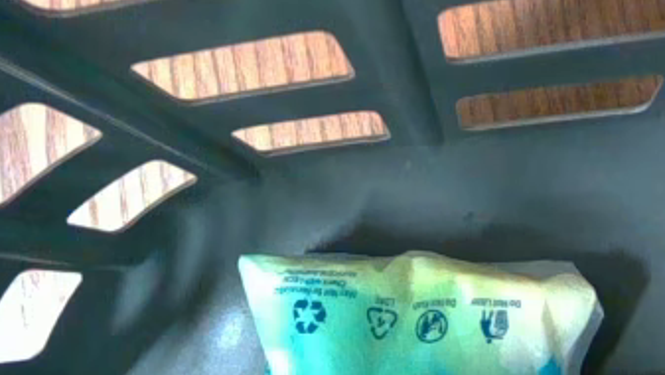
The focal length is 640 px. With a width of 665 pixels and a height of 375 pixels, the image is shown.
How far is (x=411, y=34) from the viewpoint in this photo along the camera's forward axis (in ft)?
0.22

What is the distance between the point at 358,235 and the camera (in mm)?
109

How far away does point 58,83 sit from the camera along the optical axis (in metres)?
0.07

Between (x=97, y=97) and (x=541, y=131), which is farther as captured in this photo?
(x=541, y=131)

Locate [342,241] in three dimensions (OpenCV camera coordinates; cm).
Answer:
(0.2, 0.9, 11.0)

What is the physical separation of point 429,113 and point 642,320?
1.81 inches

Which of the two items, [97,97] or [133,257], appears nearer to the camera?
[97,97]

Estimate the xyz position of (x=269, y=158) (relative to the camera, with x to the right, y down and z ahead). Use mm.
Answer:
(-10, -4, 107)

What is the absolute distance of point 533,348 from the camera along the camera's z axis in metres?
0.08

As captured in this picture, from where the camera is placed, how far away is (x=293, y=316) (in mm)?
87

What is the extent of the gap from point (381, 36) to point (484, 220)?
0.05 meters

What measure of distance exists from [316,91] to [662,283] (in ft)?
0.20

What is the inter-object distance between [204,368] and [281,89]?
2.24 inches

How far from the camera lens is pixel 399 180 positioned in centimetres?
10.7

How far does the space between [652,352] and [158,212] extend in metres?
0.08

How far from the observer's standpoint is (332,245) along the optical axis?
110 mm

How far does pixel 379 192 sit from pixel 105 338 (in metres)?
0.05

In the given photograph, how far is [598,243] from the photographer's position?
97 mm

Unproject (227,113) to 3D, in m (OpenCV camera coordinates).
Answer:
(-0.013, -0.009, 0.087)

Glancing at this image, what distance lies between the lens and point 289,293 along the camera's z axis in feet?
0.29
